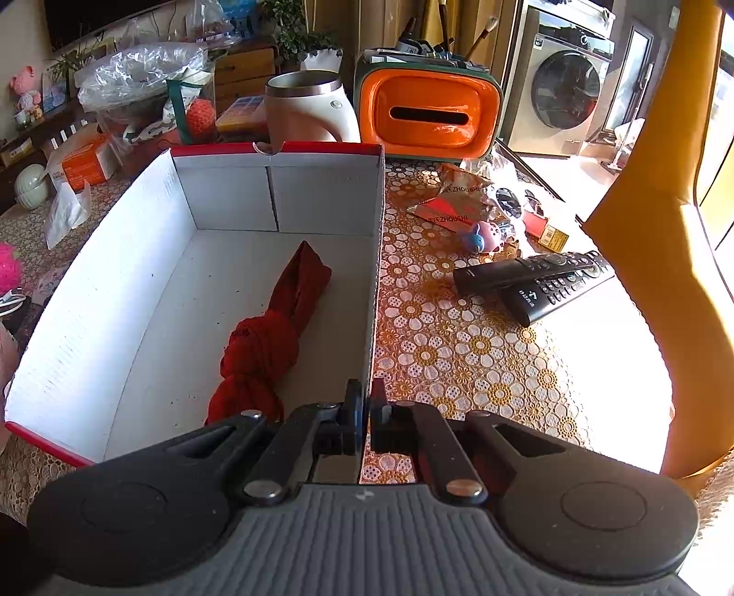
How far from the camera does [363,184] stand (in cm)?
29.1

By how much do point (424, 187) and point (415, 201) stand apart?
0.04 metres

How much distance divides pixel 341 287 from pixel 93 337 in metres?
0.21

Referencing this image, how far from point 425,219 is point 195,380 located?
0.28m

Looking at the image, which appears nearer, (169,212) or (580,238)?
(169,212)

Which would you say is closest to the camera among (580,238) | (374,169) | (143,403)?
(143,403)

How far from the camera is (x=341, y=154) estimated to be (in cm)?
26.7

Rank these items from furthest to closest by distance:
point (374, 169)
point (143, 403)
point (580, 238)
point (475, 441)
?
point (580, 238), point (374, 169), point (143, 403), point (475, 441)

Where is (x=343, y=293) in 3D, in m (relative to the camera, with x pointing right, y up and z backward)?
(-0.017, 0.011, -0.298)

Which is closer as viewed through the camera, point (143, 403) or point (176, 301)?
point (143, 403)

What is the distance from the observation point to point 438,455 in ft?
0.22

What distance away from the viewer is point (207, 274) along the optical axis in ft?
1.01

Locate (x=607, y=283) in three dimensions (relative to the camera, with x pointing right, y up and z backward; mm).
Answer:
(279, 26, -319)

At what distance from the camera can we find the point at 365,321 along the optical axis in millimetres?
281

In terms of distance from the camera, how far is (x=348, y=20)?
1.26 metres

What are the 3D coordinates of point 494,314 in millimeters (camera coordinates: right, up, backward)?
(118, -7, -293)

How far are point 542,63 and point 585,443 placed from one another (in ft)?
5.55

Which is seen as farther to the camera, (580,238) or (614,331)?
(580,238)

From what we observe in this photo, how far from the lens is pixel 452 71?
32.6 cm

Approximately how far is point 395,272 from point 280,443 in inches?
10.27

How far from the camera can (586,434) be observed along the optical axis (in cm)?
22.3

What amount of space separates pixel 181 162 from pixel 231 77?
4.594 feet

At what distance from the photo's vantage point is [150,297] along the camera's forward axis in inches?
10.77
